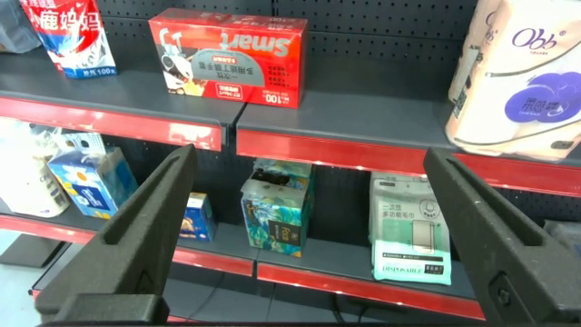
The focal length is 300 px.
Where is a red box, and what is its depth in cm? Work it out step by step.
Location: (227, 45)
Edges: (157, 51), (303, 64)
Span in pixels = √((303 − 157)² + (64 − 51)²) = 147 px
Physical span ≈ 23.0 cm
Distance from the camera = focal length × physical span / span in pixels = 300 × 23.0 / 147 = 46.9 cm
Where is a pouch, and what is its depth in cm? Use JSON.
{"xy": [73, 36], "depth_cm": 51.2}
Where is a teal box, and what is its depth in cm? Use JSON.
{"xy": [276, 204], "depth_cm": 60.5}
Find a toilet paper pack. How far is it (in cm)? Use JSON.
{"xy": [521, 82], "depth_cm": 34.3}
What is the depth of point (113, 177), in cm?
69.5
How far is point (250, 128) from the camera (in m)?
0.447
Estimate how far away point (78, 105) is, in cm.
48.1
